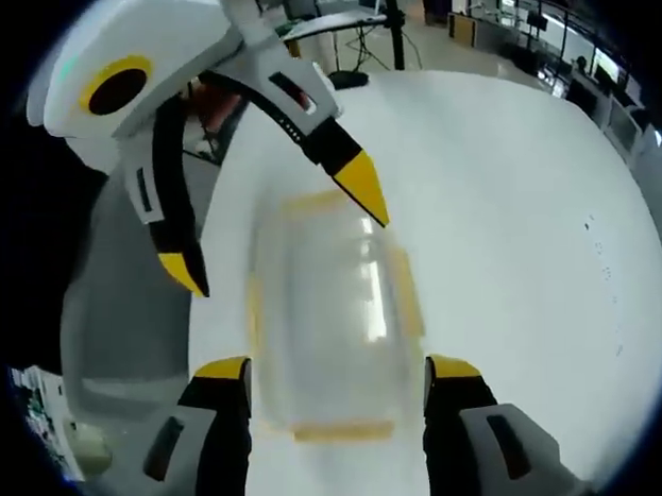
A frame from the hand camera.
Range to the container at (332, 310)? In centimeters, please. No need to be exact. 21 centimeters
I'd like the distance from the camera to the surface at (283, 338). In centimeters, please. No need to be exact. 21 centimeters
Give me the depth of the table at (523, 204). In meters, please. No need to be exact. 0.21 meters
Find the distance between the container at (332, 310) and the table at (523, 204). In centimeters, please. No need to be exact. 28 centimeters
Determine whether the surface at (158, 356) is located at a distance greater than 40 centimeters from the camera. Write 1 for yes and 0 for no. 0
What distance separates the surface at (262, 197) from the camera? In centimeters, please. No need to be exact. 30 centimeters
